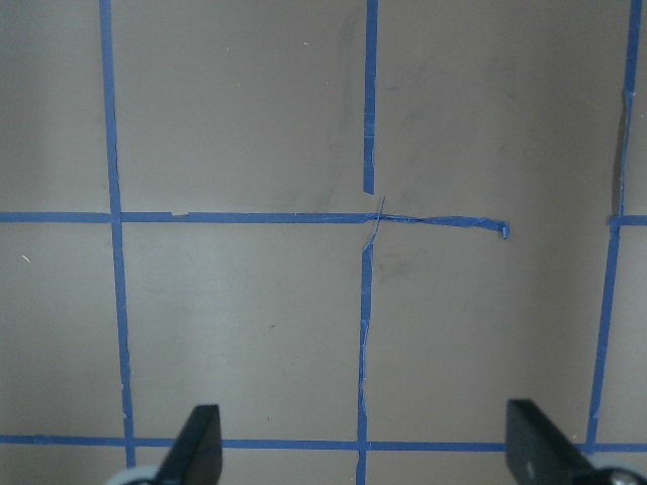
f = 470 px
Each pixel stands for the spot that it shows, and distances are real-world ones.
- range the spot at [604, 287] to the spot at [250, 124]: 0.373 m
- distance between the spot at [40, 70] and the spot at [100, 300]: 0.223 m
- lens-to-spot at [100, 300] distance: 0.465 m
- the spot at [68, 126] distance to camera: 0.438 m
